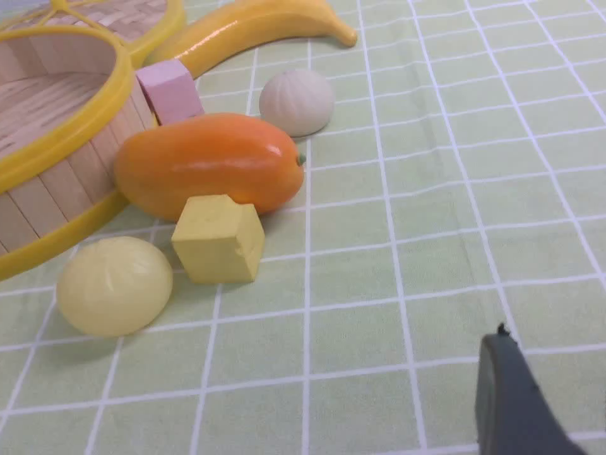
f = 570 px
(1) Depth ordering question: the surface at (110, 122) in front of the yellow bun at (114, 285) relative to the camera? Return a boolean.
Solution: False
(2) What distance separates the surface at (228, 212) from the surface at (415, 174), in inches? Reply in plain English.
Solution: Close to 4.9 inches.
(3) dist the yellow bun at (114, 285) to the surface at (110, 122), in inches? Reply in plain English.
Solution: I'd say 4.6 inches.
(4) ok so the surface at (333, 340) and the surface at (154, 121), which one is further away from the camera in this shot
Reply in plain English.
Solution: The more distant is the surface at (154, 121).
(5) Could you estimate how far the surface at (415, 174) is from the camera, in inches? Reply in plain English.
Solution: It's about 14.3 inches away.
(6) So how much further back is the surface at (535, 42) than the surface at (228, 212), then, in inches? Reply in plain English.
Solution: It's 5.3 inches deeper.
(7) Give an estimate of the distance between the surface at (194, 155) and the surface at (154, 121). (Unit: inches) Reply in plain English.
Solution: Estimated: 4.7 inches.
